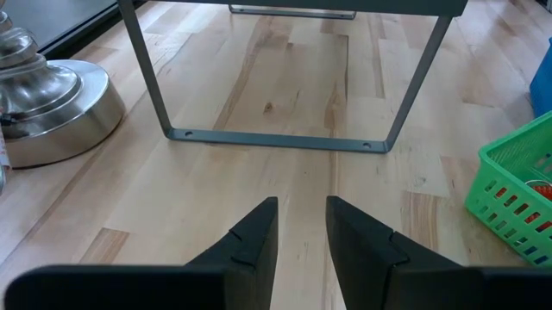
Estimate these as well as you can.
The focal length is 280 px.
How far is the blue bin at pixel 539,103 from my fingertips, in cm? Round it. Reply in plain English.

Approximately 34 cm.

